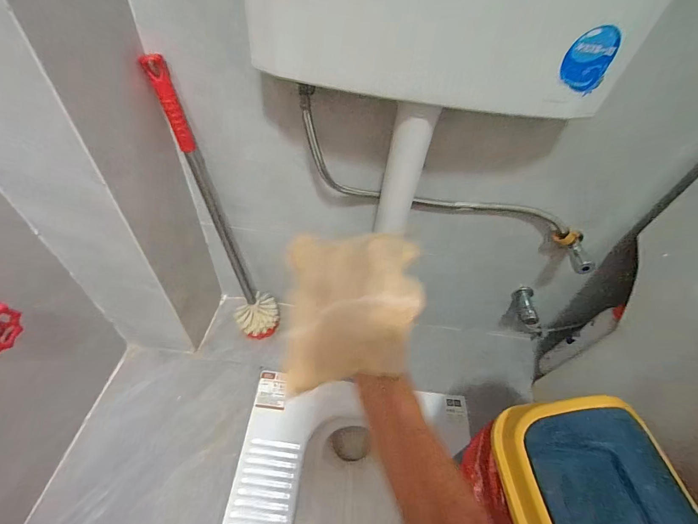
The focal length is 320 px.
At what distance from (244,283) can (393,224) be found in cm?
34.6

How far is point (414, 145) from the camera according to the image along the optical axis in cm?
40.5

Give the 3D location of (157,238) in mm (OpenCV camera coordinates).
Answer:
(-312, -38, 528)

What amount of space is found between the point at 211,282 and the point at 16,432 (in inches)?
14.62

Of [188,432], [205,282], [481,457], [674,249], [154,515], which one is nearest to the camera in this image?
[481,457]

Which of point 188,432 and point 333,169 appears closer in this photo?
point 333,169

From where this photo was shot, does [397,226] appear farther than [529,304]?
No

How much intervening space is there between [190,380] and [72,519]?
24.9cm

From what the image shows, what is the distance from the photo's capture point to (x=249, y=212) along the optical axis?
0.630 m

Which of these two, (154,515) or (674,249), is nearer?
(674,249)

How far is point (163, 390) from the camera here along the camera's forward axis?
0.643 metres

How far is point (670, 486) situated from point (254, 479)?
0.584 meters

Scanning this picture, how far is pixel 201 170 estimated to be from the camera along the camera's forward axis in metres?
0.513

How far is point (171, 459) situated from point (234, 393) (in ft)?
0.470

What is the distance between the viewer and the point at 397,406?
28.5cm

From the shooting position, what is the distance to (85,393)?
0.603 m

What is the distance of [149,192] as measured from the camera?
48.7 cm

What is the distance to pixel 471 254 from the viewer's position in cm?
71.9

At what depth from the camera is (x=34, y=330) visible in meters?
0.509

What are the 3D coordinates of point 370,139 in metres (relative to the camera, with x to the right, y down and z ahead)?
(0.033, -0.183, 0.485)

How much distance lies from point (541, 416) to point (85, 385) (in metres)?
0.752

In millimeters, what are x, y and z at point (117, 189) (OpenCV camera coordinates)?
(-311, -97, 436)

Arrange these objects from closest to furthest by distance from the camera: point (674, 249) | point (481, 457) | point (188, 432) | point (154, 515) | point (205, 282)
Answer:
point (481, 457) < point (674, 249) < point (154, 515) < point (188, 432) < point (205, 282)
